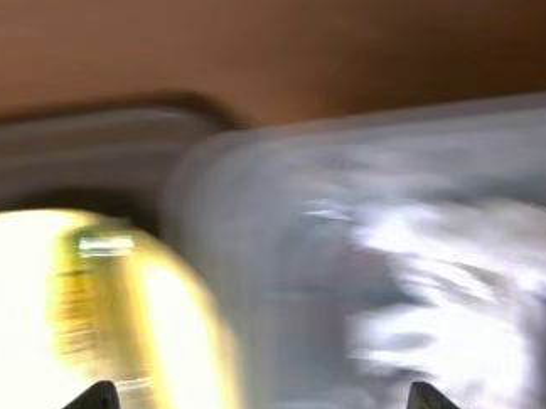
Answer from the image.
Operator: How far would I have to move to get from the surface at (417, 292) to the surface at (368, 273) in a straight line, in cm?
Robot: 2.0 centimetres
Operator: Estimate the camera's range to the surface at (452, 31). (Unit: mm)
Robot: 232 millimetres
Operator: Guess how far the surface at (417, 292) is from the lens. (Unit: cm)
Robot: 20.1 centimetres
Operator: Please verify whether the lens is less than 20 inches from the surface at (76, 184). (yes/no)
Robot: yes
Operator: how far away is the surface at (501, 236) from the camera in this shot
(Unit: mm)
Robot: 198 millimetres
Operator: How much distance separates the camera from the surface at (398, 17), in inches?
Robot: 9.3 inches
